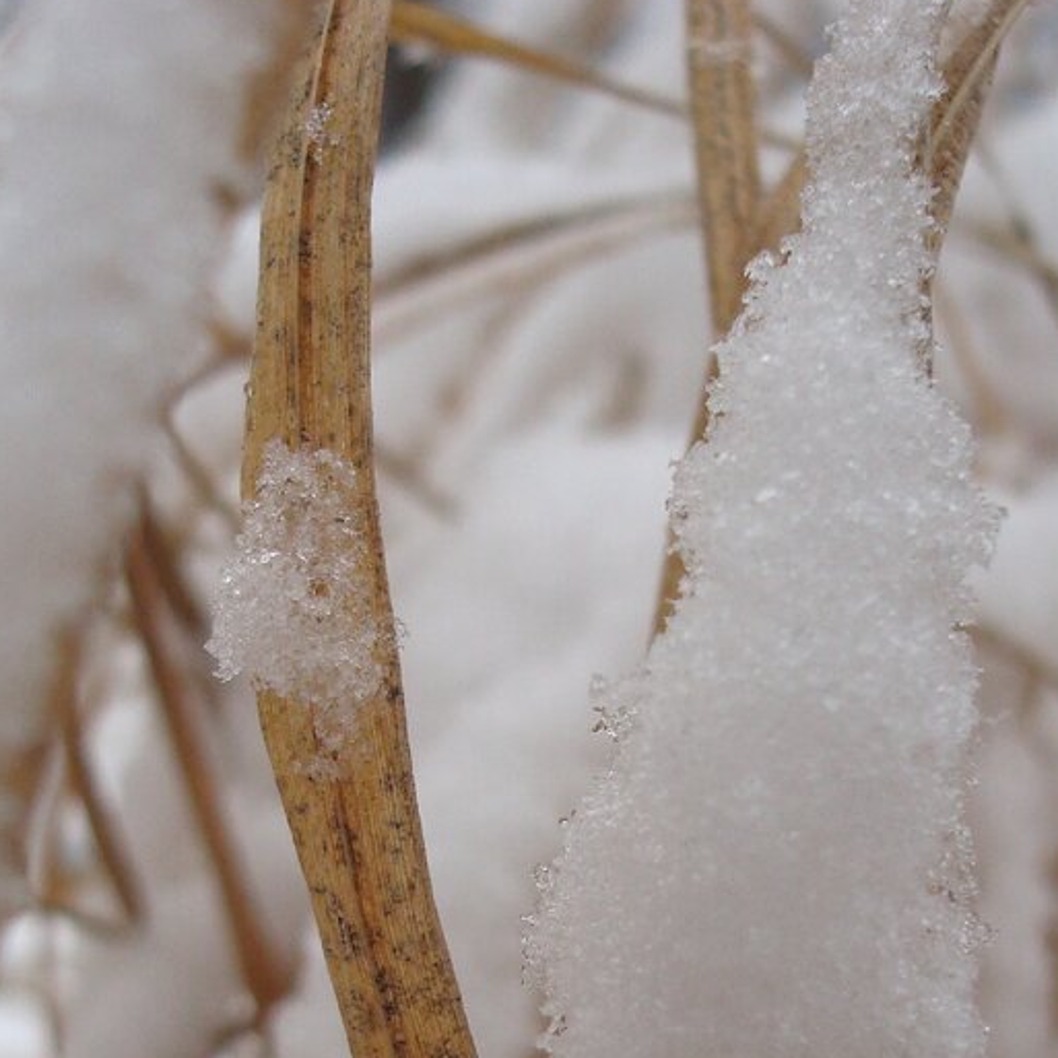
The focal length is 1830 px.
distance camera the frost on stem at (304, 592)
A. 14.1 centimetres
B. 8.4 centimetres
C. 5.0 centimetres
A.
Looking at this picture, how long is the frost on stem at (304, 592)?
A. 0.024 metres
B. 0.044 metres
A.
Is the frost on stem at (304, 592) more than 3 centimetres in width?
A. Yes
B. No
B.
